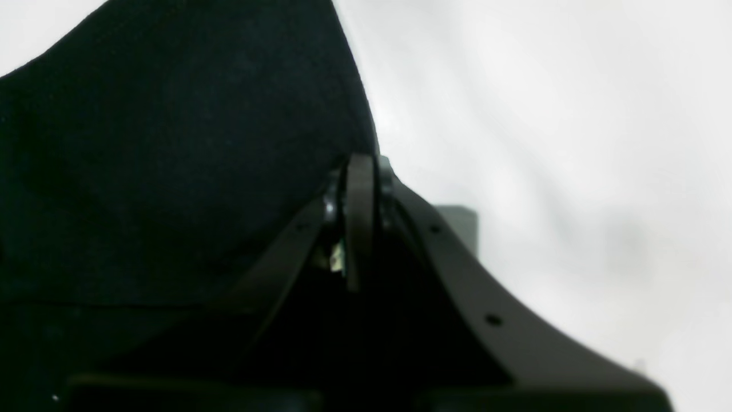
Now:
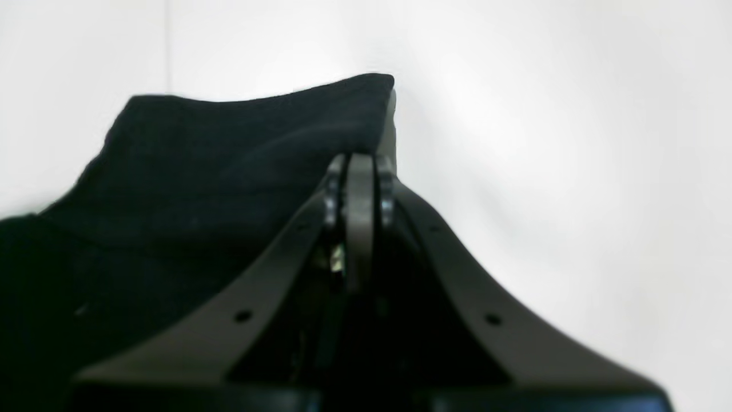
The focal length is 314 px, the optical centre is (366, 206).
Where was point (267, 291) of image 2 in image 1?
on the gripper
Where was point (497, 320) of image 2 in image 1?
on the gripper
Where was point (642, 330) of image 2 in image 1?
out of view
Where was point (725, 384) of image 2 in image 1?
out of view
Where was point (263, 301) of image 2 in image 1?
on the gripper
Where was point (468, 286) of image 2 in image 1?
on the gripper
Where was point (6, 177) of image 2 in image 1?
out of view
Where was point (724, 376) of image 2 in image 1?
out of view
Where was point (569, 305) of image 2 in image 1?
out of view
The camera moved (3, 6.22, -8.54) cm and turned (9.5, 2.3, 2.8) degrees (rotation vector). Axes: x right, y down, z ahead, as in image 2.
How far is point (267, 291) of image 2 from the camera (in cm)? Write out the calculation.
Same point in image 1: it moves with the camera, so can't triangulate
Estimated depth ~ 6.4 cm
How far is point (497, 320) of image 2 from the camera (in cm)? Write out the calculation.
Same point in image 1: it moves with the camera, so can't triangulate
Estimated depth ~ 5.8 cm
